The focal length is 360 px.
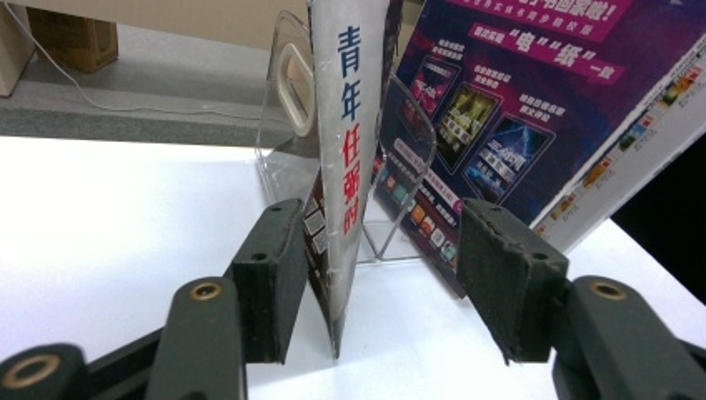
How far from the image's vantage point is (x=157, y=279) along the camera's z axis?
0.24 metres

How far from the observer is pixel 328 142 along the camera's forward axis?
0.14 m

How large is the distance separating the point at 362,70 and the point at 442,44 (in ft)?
0.60

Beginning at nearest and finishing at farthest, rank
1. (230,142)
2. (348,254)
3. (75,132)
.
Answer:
(348,254) < (75,132) < (230,142)

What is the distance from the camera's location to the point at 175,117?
147.9cm

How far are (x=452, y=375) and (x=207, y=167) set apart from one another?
0.27m

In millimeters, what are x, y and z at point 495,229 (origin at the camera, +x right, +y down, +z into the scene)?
(34, 7, 87)

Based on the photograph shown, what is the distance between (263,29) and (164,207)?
1.31 metres

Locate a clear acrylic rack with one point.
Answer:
(287, 109)

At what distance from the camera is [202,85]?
1.73 meters

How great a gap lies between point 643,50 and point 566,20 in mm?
49

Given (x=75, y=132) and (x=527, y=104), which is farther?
(x=75, y=132)

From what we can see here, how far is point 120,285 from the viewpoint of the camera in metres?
0.23

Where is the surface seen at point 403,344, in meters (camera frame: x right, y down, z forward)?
(0.037, 0.105, 0.263)

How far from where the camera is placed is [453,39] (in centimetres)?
29.0

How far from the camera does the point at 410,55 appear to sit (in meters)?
0.33

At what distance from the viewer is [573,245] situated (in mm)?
307
